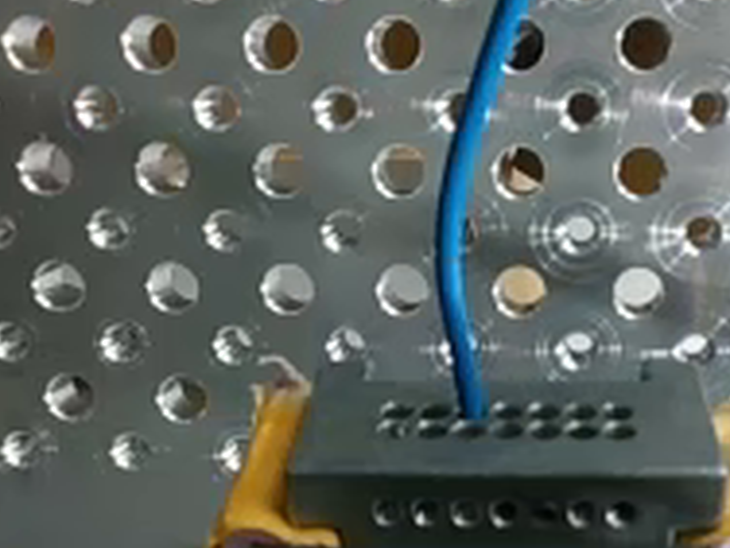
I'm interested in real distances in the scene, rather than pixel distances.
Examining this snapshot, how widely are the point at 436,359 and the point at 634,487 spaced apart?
0.092 meters

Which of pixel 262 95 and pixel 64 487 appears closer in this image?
pixel 262 95

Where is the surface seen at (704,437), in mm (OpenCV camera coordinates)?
(34, 16, 114)

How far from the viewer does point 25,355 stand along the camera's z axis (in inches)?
8.43

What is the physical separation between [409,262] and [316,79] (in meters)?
0.033

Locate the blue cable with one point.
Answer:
[456, 176]

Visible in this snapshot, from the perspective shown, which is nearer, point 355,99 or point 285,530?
point 285,530

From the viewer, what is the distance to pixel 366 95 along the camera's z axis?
194 millimetres

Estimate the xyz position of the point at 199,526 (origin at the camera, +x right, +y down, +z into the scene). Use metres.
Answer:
(-0.030, 0.046, 0.215)

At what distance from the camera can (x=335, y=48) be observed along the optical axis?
0.636ft

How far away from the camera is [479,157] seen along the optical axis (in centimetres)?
19.2

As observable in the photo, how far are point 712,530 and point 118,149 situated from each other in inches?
5.03

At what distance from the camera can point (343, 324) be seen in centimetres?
20.2

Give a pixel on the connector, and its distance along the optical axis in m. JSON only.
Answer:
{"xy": [495, 448], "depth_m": 0.115}

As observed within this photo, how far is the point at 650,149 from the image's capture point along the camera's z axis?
0.187 meters

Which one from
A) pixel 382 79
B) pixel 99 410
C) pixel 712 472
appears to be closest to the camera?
pixel 712 472

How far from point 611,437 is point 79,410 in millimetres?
125

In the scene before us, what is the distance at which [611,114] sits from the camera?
0.188 metres

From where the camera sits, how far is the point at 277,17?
0.195 meters
